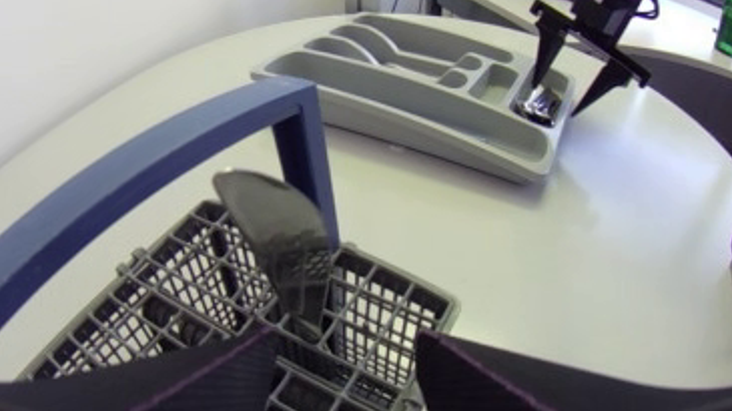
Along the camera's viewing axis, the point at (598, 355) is thirty centimetres out.
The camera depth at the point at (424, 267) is thirty-six centimetres.
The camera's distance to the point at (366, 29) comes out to sixty-five centimetres.
